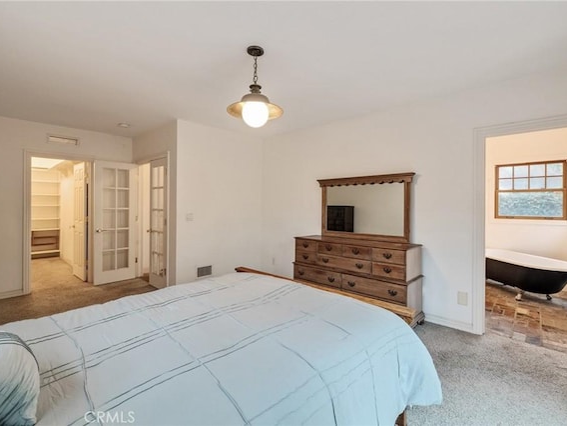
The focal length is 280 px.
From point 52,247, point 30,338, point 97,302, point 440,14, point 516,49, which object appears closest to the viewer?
point 30,338

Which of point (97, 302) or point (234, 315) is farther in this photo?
point (97, 302)

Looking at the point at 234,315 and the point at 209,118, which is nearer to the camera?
the point at 234,315

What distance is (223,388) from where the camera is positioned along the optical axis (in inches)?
36.1

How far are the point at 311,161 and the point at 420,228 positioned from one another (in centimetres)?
184

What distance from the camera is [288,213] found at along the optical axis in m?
4.59

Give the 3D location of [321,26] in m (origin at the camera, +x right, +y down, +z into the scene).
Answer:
(0.26, -1.25, 1.89)

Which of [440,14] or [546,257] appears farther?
[546,257]

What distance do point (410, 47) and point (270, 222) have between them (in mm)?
3353

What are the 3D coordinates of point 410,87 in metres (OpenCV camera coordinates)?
(1.27, -1.25, 2.78)

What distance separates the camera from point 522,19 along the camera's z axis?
5.83 ft

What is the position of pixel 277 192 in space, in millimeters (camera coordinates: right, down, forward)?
(-103, -346, 4790)

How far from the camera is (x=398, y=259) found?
2841 mm

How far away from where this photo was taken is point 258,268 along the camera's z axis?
5025 mm

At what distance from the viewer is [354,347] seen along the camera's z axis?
1.20m

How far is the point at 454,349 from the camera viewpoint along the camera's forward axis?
248 centimetres

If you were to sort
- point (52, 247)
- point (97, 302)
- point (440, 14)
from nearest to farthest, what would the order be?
point (440, 14)
point (97, 302)
point (52, 247)

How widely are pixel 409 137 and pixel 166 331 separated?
3.12m

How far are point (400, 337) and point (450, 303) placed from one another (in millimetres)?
1955

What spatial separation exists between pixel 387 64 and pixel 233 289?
7.23 ft

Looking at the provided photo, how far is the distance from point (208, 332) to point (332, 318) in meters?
0.62

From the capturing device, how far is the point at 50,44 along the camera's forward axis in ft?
7.08

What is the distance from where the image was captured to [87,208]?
16.2 feet
